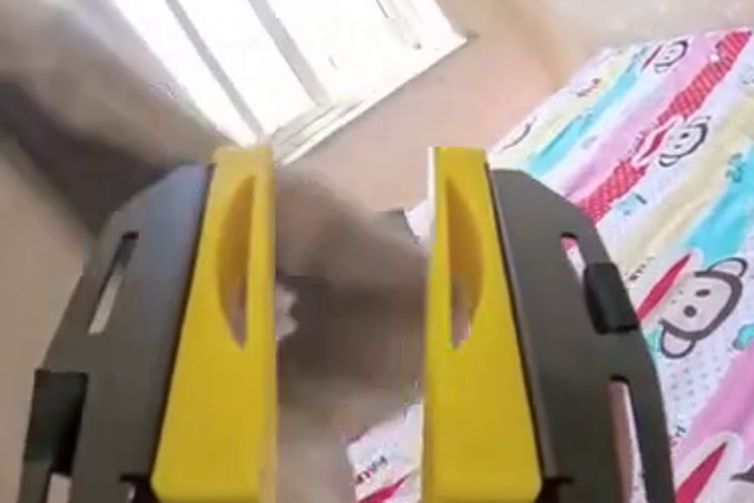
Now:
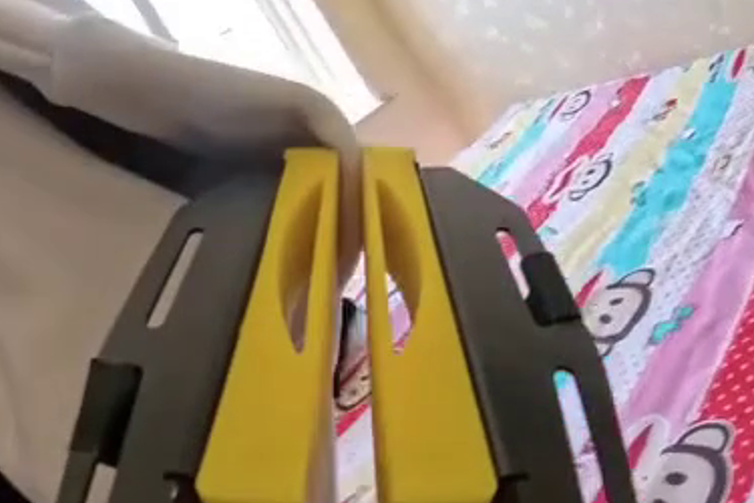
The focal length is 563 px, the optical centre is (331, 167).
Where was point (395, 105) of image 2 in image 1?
[478, 43]
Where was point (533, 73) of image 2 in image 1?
[627, 16]
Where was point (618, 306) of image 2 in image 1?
[704, 299]
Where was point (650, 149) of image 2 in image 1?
[750, 117]
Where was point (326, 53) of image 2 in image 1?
out of view
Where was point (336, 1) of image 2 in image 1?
out of view
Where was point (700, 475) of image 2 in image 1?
out of view
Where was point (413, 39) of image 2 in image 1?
out of view
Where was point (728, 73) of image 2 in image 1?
out of view
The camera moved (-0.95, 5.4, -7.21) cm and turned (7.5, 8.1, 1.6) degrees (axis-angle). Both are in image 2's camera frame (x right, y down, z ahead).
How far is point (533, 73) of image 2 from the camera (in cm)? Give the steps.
Same point in image 1: (627, 16)
Lens distortion: too large to triangulate
Depth by eye ≈ 205.3 cm
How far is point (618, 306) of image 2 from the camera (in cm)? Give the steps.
Same point in image 1: (704, 299)
Lens distortion: too large to triangulate
Depth by eye ≈ 84.3 cm
